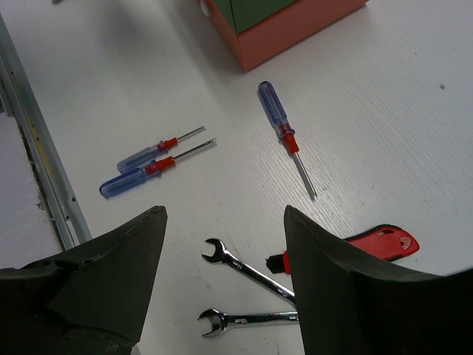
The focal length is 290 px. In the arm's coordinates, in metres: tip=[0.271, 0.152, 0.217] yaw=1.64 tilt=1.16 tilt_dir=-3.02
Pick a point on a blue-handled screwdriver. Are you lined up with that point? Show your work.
Blue-handled screwdriver: pixel (267, 92)
Where the gripper would land if lowered straight down: (250, 241)
Error right in the image ≈ 0.024 m
Error up in the image ≈ 0.185 m
Image right, in the arm's axes = (cos(yaw), sin(yaw)) = (cos(1.64), sin(1.64)) = (-0.069, 0.998)
Image up, in the arm's axes = (-sin(yaw), cos(yaw)) = (-0.998, -0.069)
Move = error right × image right + error up × image up = 0.024 × (-0.069, 0.998) + 0.185 × (-0.998, -0.069) = (-0.186, 0.011) m
Goal = tip + move = (0.271, 0.152) + (-0.186, 0.011) = (0.085, 0.163) m
Length of the move = √((-0.186)² + 0.011²) = 0.186 m
Lined up (within 0.02 m)? 0.186 ≥ 0.02, so no
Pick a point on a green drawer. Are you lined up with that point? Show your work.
Green drawer: pixel (244, 14)
Where the gripper would land if lowered straight down: (250, 241)
Error right in the image ≈ 0.002 m
Error up in the image ≈ 0.229 m
Image right, in the arm's axes = (cos(yaw), sin(yaw)) = (cos(1.64), sin(1.64)) = (-0.069, 0.998)
Image up, in the arm's axes = (-sin(yaw), cos(yaw)) = (-0.998, -0.069)
Move = error right × image right + error up × image up = 0.002 × (-0.069, 0.998) + 0.229 × (-0.998, -0.069) = (-0.229, -0.014) m
Goal = tip + move = (0.271, 0.152) + (-0.229, -0.014) = (0.042, 0.138) m
Length of the move = √((-0.229)² + (-0.014)²) = 0.229 m
Lined up (within 0.02 m)? 0.229 ≥ 0.02, so no
